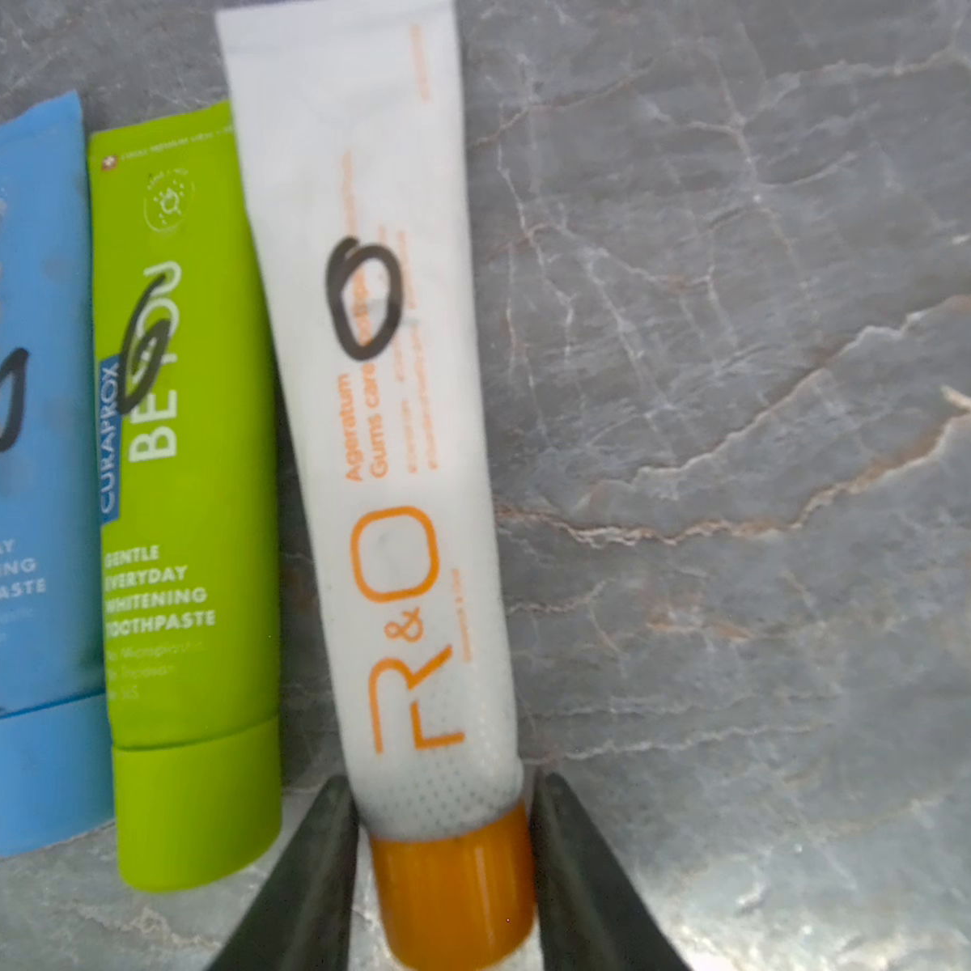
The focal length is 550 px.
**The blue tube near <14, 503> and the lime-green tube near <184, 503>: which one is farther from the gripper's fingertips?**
the blue tube

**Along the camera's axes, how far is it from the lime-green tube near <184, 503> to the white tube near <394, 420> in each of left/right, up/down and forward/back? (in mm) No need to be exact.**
right by 40 mm / up by 13 mm / back by 12 mm

